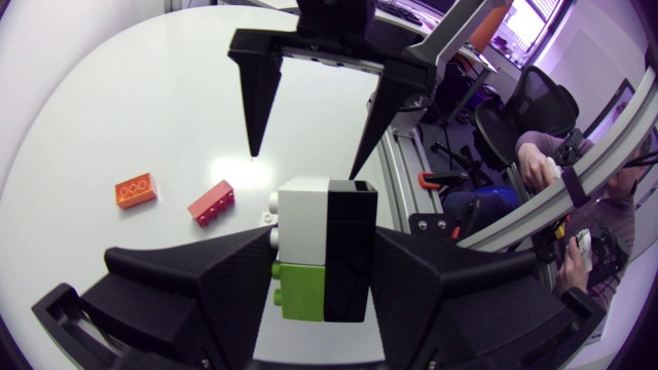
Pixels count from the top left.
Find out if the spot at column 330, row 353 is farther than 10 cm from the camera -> Yep.
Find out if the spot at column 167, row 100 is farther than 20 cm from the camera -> Yep.
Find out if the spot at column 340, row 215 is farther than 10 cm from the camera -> Nope.
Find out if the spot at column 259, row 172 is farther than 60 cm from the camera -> Nope.
